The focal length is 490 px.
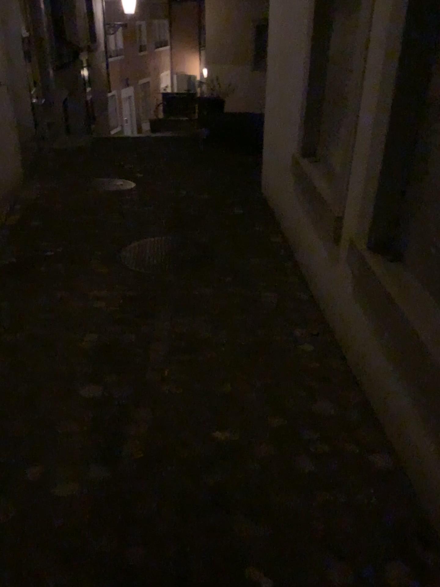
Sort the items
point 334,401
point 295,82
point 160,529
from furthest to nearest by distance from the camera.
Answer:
point 295,82 > point 334,401 > point 160,529

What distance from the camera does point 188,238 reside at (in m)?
3.94

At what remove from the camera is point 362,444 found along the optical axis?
5.98ft

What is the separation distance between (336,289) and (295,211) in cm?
108

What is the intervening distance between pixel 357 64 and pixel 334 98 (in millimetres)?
594

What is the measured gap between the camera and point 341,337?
2412 mm

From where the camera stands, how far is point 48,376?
7.27 ft

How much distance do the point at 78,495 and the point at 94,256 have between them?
217 centimetres

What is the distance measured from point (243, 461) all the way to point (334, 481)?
32cm

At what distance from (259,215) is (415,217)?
279 cm

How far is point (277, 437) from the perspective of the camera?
186 centimetres

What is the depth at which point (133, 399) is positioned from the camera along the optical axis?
2.09 m

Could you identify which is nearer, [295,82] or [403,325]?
[403,325]

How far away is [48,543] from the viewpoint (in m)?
1.46

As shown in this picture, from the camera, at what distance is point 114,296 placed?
2973mm

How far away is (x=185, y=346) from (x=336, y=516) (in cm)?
117

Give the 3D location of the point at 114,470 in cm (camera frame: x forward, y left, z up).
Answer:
(172, 37, -64)

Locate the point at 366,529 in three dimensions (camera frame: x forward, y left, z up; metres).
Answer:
(1.49, -0.45, -0.74)

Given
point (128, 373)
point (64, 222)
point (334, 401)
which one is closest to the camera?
point (334, 401)

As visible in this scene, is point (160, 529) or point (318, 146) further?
point (318, 146)

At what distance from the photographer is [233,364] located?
233 cm

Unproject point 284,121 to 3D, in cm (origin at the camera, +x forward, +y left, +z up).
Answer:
(379, -50, 128)
